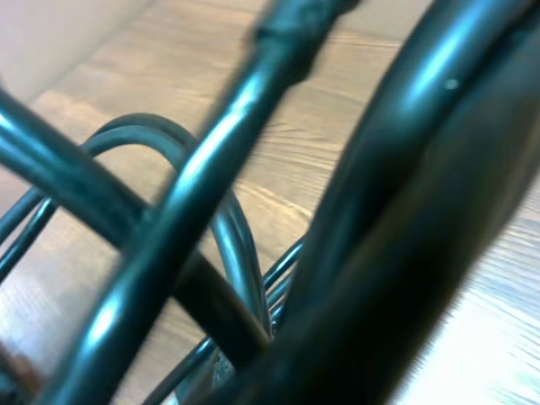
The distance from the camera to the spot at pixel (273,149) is 56 centimeters.
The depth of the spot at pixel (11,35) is 76 centimeters.
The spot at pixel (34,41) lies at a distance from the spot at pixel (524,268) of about 98 centimeters.
